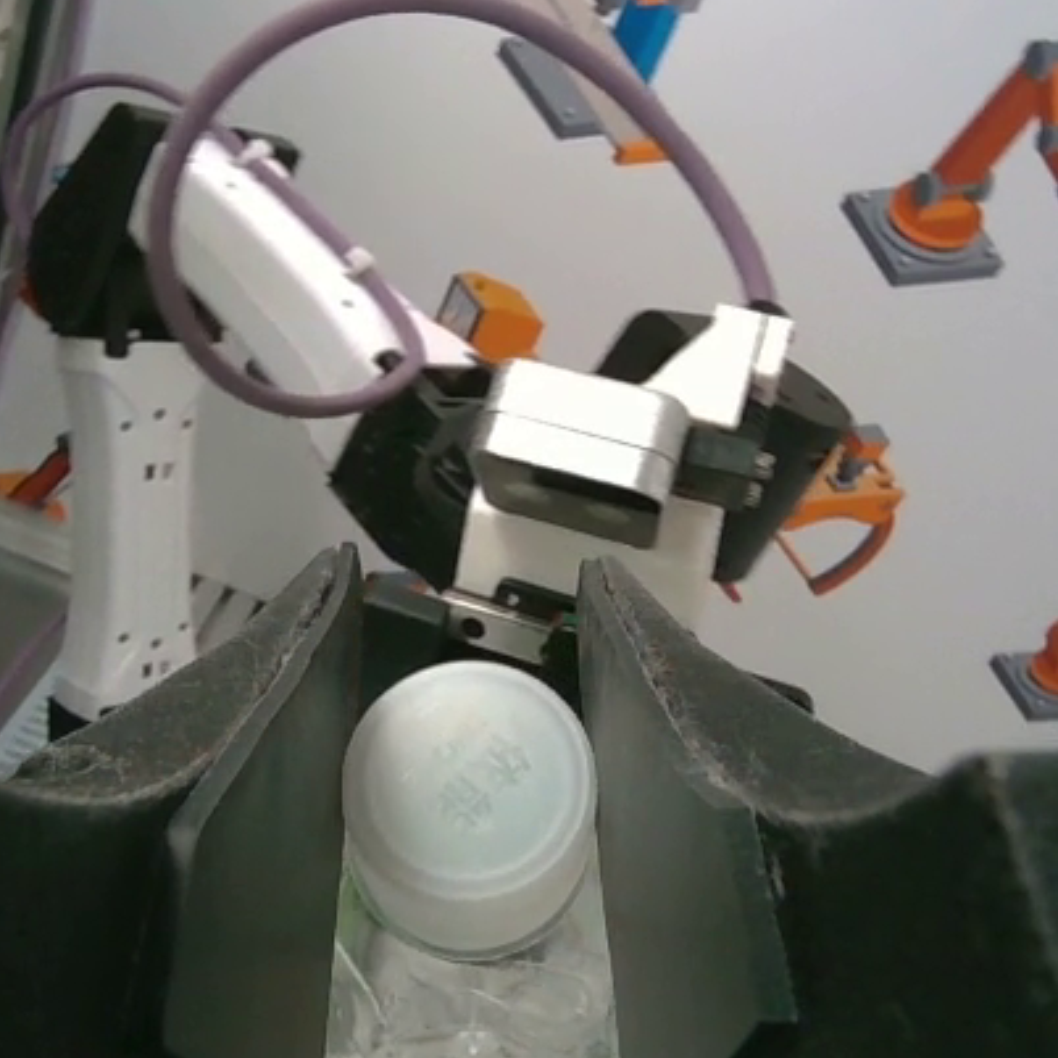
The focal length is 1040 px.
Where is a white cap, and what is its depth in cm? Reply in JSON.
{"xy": [469, 764], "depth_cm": 12.7}
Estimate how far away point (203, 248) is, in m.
0.429
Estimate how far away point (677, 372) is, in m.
0.224
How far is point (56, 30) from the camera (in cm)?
69.2
